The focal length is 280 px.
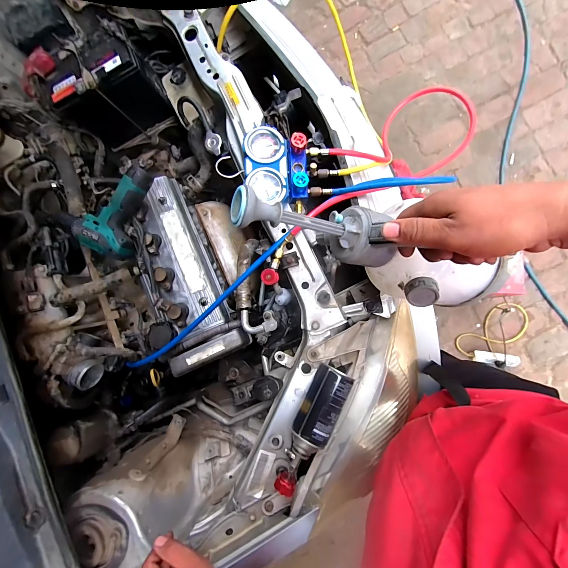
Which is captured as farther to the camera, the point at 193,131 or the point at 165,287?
the point at 193,131

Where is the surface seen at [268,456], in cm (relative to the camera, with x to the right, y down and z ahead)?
(-2.7, 29.7, 47.7)

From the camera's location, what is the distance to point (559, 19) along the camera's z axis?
4.316 feet

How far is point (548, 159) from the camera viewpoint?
1.29 metres

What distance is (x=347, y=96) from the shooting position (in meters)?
0.75

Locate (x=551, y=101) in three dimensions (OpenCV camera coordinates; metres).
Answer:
(1.260, -0.861, 1.306)

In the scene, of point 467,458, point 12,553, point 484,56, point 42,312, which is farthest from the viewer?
point 484,56

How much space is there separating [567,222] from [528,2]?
202.1cm

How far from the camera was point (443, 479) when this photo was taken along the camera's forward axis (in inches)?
11.80

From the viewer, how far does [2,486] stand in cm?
40.6

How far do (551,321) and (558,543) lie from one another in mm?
1522

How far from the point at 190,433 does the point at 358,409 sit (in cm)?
40.3

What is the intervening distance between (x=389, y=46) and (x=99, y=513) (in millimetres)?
2111

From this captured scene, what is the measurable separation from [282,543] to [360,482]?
0.16 m

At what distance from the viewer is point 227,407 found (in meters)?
0.72

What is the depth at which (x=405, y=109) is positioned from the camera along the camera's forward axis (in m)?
1.41

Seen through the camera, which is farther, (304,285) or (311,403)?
(304,285)

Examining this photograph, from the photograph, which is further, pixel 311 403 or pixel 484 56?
pixel 484 56

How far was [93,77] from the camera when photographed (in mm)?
661

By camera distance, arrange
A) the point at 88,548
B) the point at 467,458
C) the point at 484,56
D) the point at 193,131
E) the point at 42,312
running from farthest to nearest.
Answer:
1. the point at 484,56
2. the point at 193,131
3. the point at 42,312
4. the point at 88,548
5. the point at 467,458

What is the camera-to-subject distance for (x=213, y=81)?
0.60 m

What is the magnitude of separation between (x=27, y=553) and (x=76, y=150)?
2.918ft

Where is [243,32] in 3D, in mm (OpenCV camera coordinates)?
(-109, -665, 733)
